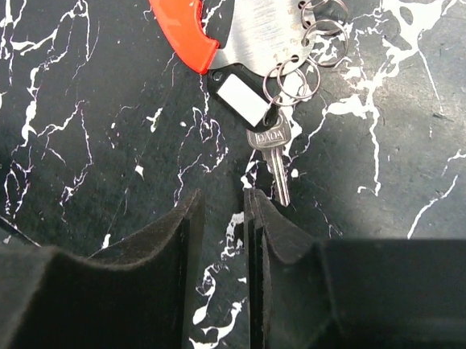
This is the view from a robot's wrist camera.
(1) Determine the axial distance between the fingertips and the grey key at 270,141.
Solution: About 0.036 m.
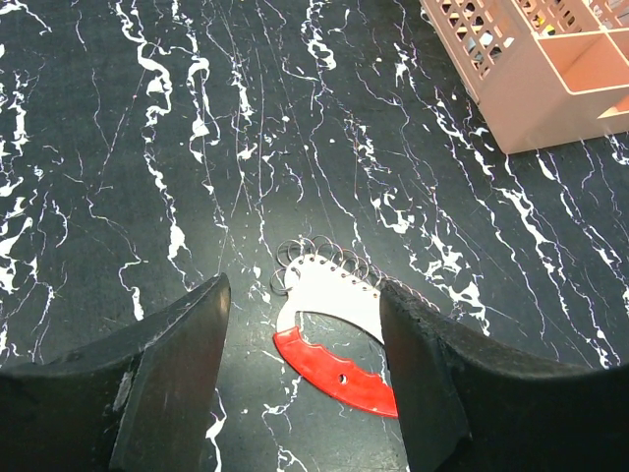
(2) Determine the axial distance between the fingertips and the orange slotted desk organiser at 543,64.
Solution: About 0.247 m.
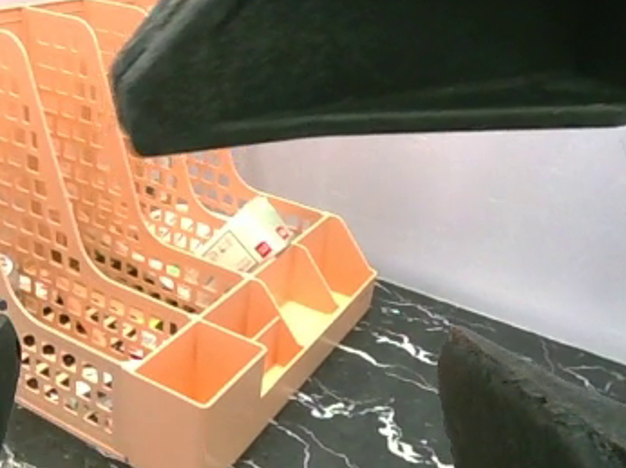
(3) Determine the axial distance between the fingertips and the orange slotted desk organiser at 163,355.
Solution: About 0.197 m.
